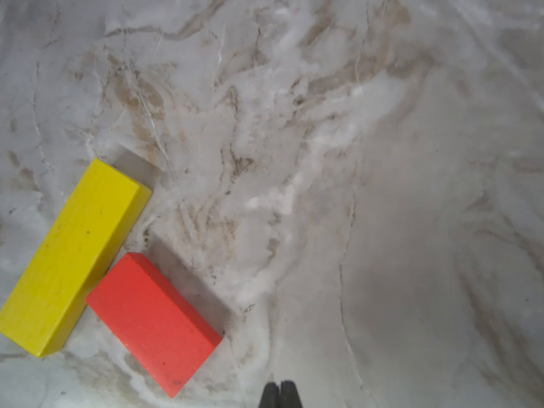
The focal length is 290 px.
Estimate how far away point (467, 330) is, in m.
0.14
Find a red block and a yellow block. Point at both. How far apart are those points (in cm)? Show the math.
Red block: at (152, 319), depth: about 13.6 cm
Yellow block: at (74, 256), depth: about 14.1 cm
Difference across the image: about 4.8 cm
Depth difference = 14.1 - 13.6 = 0.5 cm
Distance = sqrt(difference across the image^2 + depth difference^2) = sqrt(4.8^2 + 0.5^2) = 4.8 cm
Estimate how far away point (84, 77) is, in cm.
16.7
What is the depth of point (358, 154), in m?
0.16
